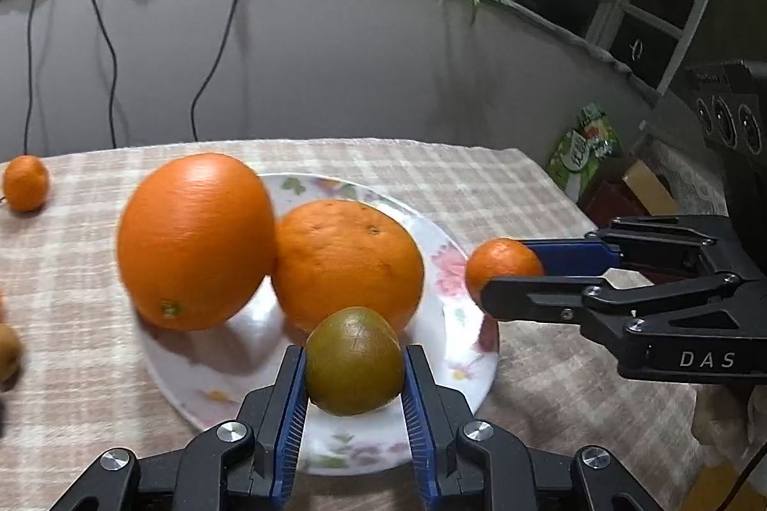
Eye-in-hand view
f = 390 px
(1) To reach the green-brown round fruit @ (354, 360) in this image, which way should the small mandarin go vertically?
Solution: down
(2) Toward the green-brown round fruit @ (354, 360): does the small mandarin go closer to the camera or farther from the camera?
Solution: closer
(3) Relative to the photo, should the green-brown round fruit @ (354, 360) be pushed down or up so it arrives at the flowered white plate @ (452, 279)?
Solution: up
